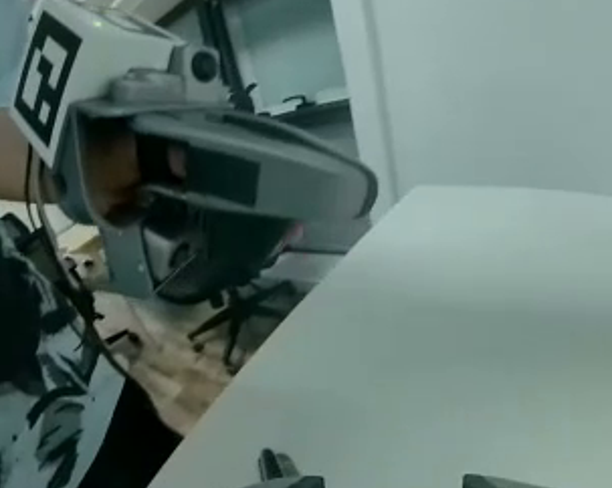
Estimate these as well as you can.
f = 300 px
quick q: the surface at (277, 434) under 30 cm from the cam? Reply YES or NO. YES
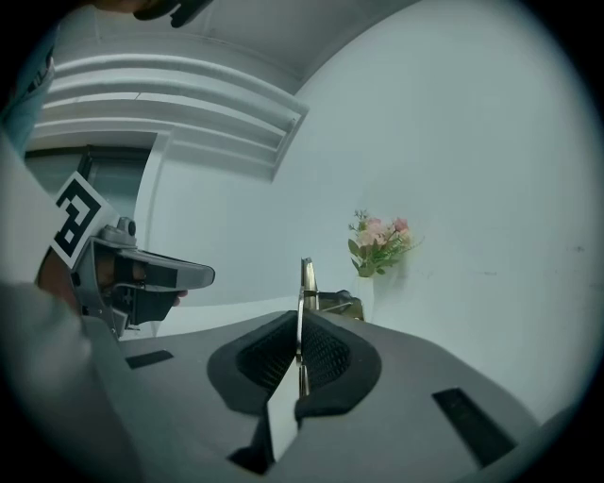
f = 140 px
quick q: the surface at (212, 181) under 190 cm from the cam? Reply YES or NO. YES
